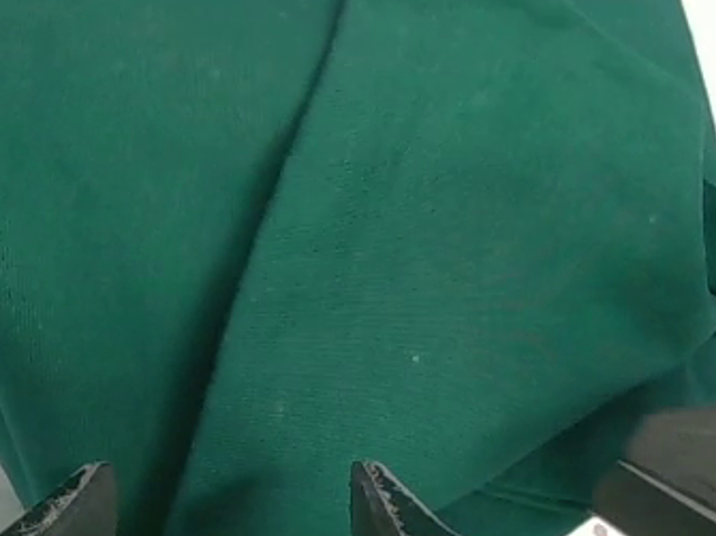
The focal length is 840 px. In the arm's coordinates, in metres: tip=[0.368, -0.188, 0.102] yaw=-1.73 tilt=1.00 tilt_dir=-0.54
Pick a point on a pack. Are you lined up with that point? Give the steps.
Pack: pixel (287, 199)
Going straight down, the gripper lands at: (186, 463)
Gap right in the image: about 0.023 m
Gap up in the image: about 0.056 m
Image right, in the arm's axes = (cos(yaw), sin(yaw)) = (cos(-1.73), sin(-1.73)) = (-0.159, -0.987)
Image up, in the arm's axes = (-sin(yaw), cos(yaw)) = (0.987, -0.159)
Move = gap right * image right + gap up * image up = 0.023 * (-0.159, -0.987) + 0.056 * (0.987, -0.159) = (0.052, -0.032) m
New position = tip + move = (0.368, -0.188) + (0.052, -0.032) = (0.420, -0.220) m
Length of the move = sqrt(0.052^2 + (-0.032)^2) = 0.061 m
Lined up (within 0.02 m)? 0.061 >= 0.02, so no
